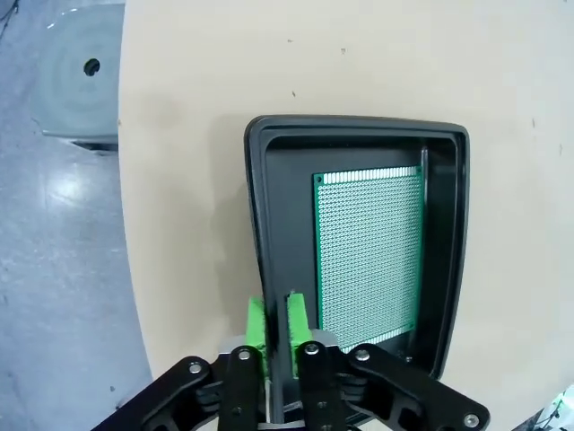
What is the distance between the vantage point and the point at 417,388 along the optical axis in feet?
0.264

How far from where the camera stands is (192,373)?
9.3 centimetres

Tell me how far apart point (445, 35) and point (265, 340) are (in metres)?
0.226

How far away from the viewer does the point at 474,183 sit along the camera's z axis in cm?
21.2

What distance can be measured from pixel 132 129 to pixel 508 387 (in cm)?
45.1

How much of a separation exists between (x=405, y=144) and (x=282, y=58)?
0.282 ft

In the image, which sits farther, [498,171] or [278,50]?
[498,171]

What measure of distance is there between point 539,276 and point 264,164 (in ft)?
1.008

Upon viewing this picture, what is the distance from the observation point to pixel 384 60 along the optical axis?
0.180 m

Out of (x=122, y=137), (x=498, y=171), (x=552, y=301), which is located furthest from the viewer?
(x=552, y=301)

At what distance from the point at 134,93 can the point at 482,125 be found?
0.235 m

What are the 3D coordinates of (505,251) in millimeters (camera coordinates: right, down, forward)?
(189, 28, 234)

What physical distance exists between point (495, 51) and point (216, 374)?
285 millimetres

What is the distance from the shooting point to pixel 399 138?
166mm

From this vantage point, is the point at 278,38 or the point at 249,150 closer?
the point at 249,150

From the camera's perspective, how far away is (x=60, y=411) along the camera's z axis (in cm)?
100.9

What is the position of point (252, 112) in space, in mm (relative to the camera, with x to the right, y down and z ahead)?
(-19, -59, 171)

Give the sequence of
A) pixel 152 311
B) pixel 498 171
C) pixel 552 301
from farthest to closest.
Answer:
pixel 552 301
pixel 498 171
pixel 152 311

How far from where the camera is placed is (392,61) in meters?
0.182

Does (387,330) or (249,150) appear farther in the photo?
(387,330)

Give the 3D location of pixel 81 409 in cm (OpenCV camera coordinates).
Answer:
(-88.9, 81.8, 102.9)

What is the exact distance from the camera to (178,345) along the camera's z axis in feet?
0.613

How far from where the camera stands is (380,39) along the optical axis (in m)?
0.177
